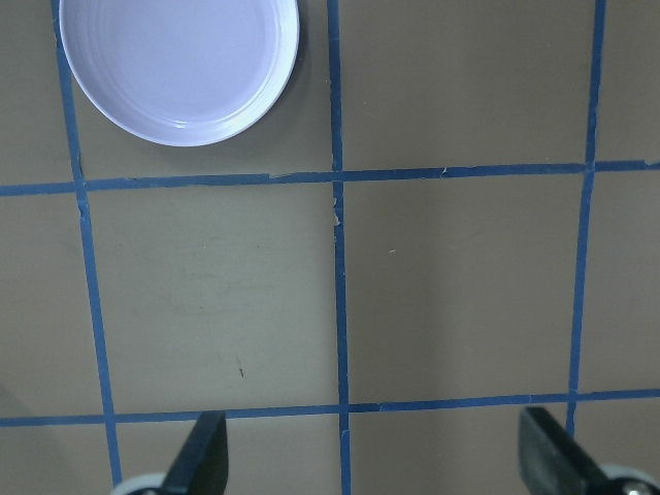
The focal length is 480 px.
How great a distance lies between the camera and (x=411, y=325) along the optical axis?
0.486 meters

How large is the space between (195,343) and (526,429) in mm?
397

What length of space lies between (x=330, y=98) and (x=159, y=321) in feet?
0.900

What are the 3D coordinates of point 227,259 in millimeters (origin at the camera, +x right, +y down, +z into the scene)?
(-103, 10, 468)

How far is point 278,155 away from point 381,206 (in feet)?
0.357

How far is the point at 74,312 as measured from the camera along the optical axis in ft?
1.555

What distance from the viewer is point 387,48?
0.434m

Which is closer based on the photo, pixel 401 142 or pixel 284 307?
pixel 401 142

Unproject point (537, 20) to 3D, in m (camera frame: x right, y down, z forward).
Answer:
(0.186, -0.208, 0.432)

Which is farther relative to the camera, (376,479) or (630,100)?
(376,479)

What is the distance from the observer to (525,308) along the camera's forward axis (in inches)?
19.14

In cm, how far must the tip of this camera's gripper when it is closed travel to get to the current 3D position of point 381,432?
37.6

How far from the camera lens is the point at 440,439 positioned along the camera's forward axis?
1.681ft

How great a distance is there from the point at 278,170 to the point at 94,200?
17.7cm

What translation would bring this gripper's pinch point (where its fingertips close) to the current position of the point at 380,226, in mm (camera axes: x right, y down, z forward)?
(34, -80, 306)

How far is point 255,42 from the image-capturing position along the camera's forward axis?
1.393 ft

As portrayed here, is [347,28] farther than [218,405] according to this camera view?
No

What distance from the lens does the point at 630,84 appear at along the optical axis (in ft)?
1.461

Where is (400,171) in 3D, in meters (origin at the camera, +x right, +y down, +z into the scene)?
(0.065, -0.074, 0.456)

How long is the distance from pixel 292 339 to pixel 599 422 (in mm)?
343

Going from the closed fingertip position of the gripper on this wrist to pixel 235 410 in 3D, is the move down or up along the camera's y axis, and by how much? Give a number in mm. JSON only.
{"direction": "down", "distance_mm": 111}

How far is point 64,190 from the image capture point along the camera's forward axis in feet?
1.478

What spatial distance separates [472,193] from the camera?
46.1cm

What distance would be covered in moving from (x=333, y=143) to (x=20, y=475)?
0.481 metres

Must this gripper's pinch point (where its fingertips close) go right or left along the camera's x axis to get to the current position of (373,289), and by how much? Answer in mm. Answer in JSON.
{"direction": "right", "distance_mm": 29}
